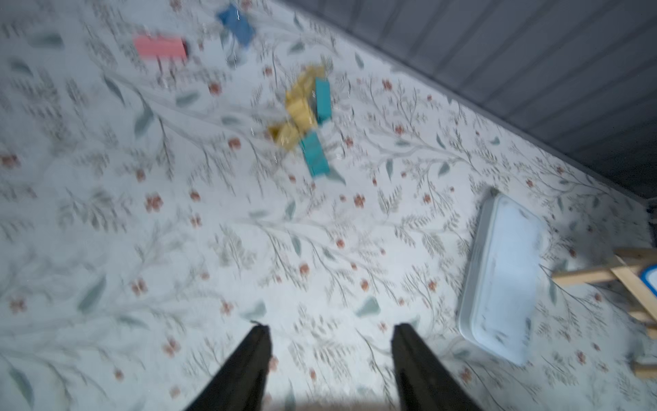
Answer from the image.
Q1. Could you estimate how far the blue clip at pixel (311, 146) is from the fingertips of the gripper? Roughly is fine. Write numbers in words.
A1. twenty-three centimetres

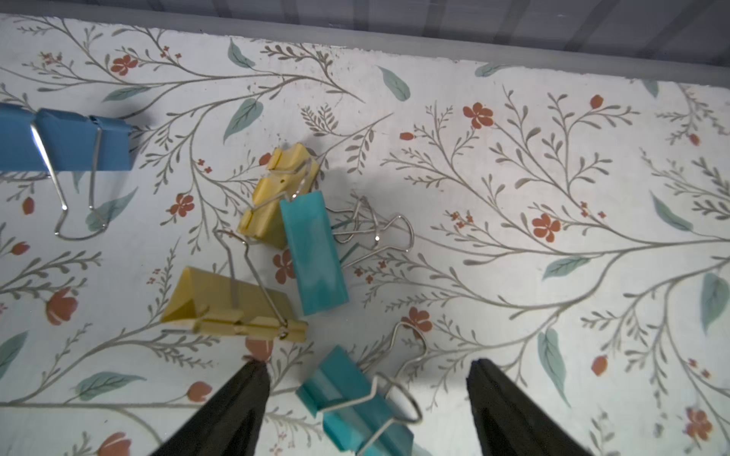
Q2. Could you estimate how far the teal binder clip at pixel (310, 235) is from the fingertips of the gripper? Roughly is fine. Write numbers in words.
A2. six centimetres

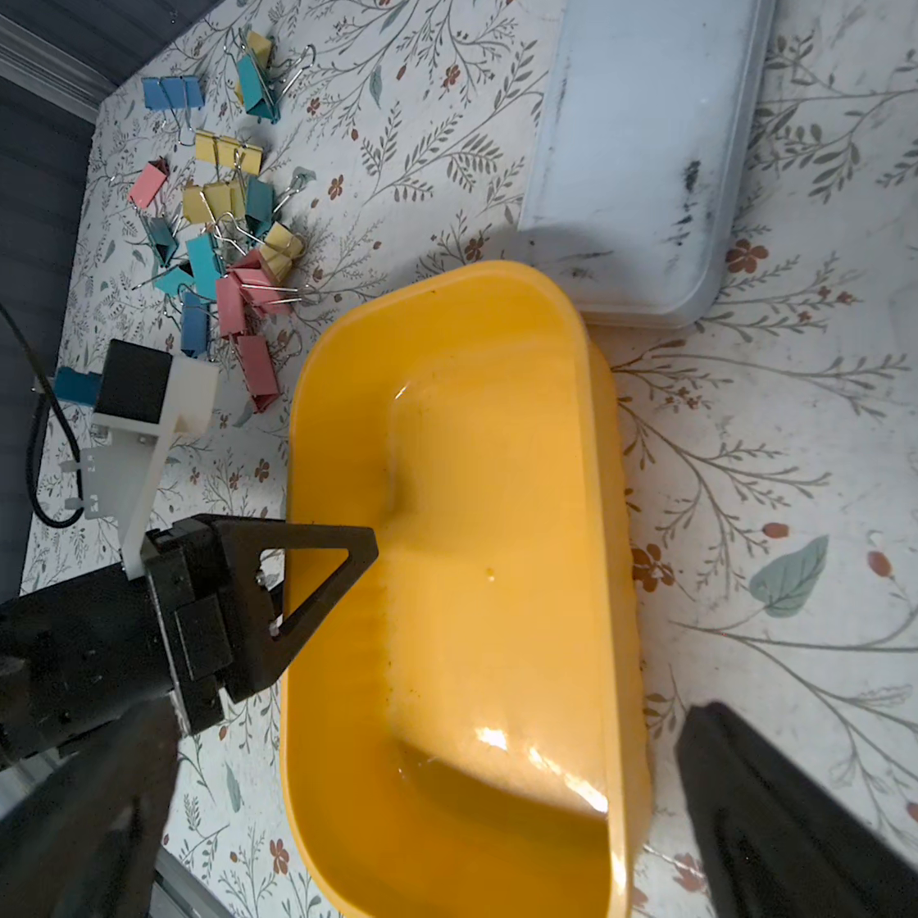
Q3. Could you estimate how far the pink clip at pixel (253, 349) is from the fingertips of the gripper? Roughly is fine. Write numbers in words.
A3. thirty-seven centimetres

